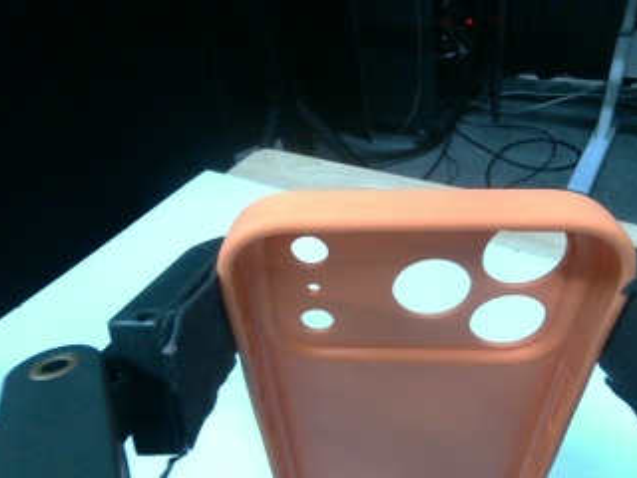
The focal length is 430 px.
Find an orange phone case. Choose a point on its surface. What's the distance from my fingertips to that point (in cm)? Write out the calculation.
Where the fingertips would meet: pixel (401, 263), depth: about 11.2 cm
Orange phone case: pixel (393, 397), depth: about 10.0 cm
Forward = object depth - fingertip depth = 10.0 - 11.2 = -1.2 cm
Right of the fingertips: about -0.3 cm
Down from the fingertips: about 3.0 cm
Distance = sqrt(forward^2 + right^2 + down^2) = sqrt((-1.2)^2 + (-0.3)^2 + 3.0^2) = 3.2 cm
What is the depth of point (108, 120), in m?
1.029
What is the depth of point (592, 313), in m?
0.082
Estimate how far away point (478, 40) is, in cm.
176.5
